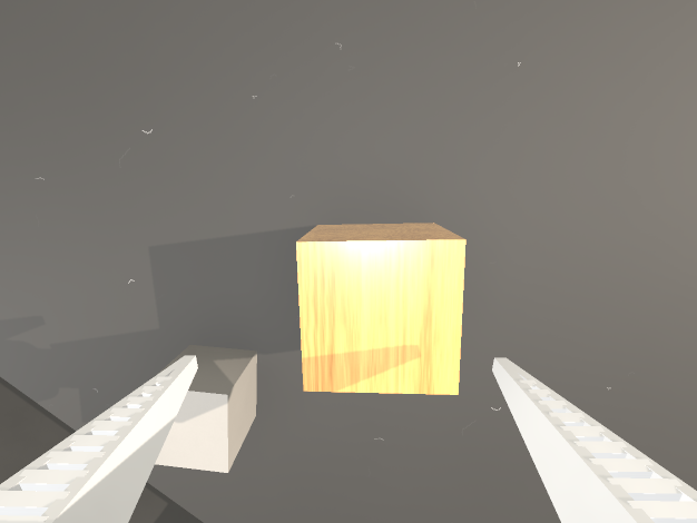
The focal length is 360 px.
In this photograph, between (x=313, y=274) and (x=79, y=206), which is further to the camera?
(x=79, y=206)

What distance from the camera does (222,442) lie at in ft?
0.540

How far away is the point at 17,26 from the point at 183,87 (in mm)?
88

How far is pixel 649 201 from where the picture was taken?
0.580ft

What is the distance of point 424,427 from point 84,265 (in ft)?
0.703

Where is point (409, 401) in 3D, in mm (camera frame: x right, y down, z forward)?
(34, 79, 204)

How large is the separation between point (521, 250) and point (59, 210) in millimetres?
246

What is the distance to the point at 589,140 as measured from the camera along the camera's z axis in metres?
0.173

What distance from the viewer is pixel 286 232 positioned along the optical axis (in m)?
0.188

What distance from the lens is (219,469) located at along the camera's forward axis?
6.59 inches

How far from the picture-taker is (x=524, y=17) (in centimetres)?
16.4

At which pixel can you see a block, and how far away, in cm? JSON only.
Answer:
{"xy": [213, 410], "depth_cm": 16.1}

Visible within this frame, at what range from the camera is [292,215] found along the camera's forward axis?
18.6cm

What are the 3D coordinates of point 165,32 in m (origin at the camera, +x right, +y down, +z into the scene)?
(-0.089, -0.111, 0.171)

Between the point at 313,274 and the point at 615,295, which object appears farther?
the point at 615,295

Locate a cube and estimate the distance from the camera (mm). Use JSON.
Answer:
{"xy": [381, 308], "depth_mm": 132}

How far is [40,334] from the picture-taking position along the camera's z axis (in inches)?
8.17

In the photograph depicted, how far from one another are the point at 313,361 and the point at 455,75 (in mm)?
143
